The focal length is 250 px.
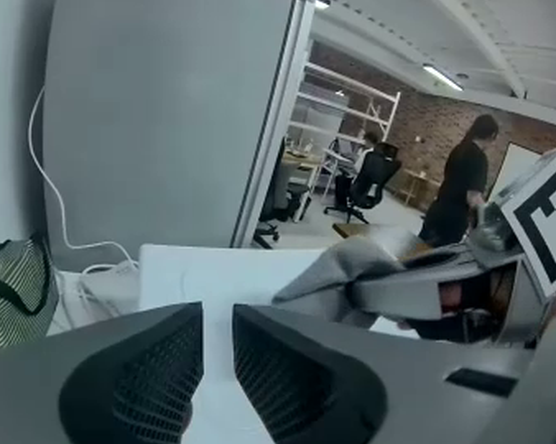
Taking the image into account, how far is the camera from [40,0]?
225 mm

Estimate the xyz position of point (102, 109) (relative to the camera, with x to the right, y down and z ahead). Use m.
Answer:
(-0.345, -0.218, 0.379)

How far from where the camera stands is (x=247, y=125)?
1.840 ft

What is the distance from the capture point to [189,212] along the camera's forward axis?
58.2 cm

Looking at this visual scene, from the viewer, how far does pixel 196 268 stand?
0.829 feet

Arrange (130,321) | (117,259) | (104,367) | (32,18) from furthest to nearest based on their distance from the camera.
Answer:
(117,259) > (32,18) > (130,321) > (104,367)

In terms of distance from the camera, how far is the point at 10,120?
28.5cm

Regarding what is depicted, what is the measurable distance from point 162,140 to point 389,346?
1.743ft

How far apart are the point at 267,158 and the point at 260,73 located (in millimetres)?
216

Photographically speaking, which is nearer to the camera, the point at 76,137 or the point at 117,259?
the point at 76,137

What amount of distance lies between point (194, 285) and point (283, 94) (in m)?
0.51

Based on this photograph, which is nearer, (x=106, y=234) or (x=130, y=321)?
(x=130, y=321)

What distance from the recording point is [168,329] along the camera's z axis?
80 millimetres

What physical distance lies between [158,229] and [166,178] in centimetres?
13.2

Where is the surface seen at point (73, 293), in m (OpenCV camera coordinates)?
(-0.365, 0.152, 0.364)

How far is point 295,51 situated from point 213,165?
349mm

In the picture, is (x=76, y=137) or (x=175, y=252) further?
(x=76, y=137)

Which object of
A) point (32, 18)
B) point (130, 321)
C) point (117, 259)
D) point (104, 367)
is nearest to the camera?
point (104, 367)

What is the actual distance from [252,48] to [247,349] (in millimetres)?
584

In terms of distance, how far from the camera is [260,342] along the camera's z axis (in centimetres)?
9.2

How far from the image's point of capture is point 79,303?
0.35 meters

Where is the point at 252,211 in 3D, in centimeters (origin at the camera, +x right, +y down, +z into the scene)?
(-6.9, -2.9, 68.2)

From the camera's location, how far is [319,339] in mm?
79
